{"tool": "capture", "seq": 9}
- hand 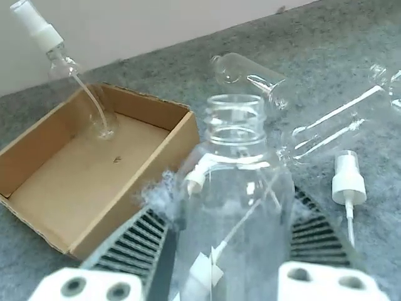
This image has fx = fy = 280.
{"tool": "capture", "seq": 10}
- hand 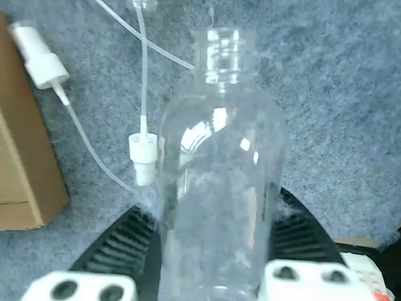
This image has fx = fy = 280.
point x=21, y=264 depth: 11 inches
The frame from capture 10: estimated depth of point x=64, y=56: 8 inches
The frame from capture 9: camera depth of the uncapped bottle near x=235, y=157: 4 inches
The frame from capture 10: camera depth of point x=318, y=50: 7 inches
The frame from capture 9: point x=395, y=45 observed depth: 13 inches
